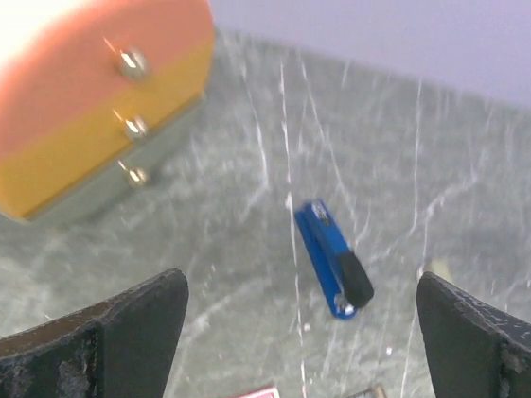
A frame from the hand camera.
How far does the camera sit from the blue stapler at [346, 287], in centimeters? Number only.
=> 47
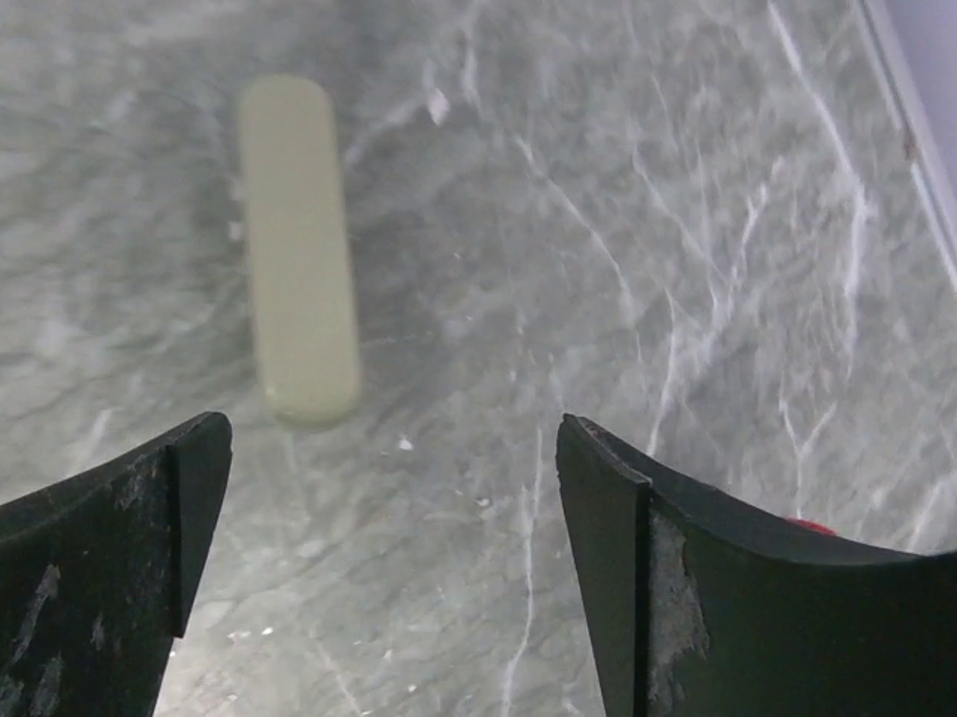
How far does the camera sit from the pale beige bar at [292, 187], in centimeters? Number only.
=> 18
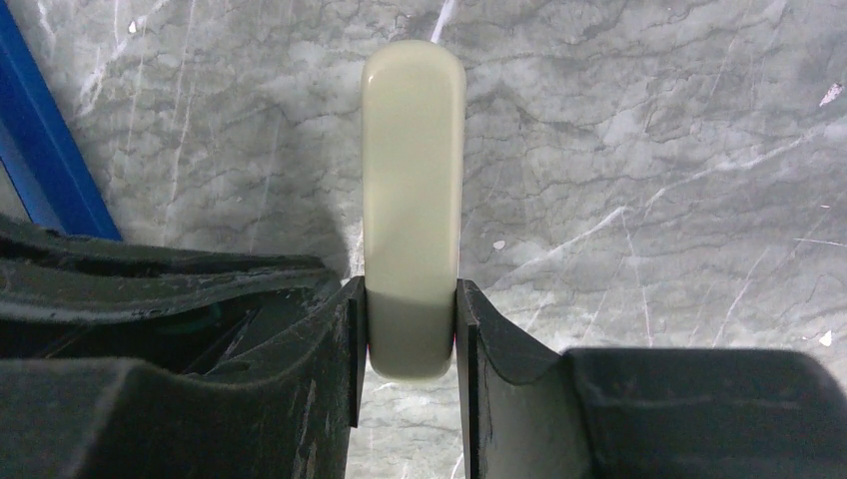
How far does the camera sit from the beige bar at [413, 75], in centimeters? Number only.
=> 11
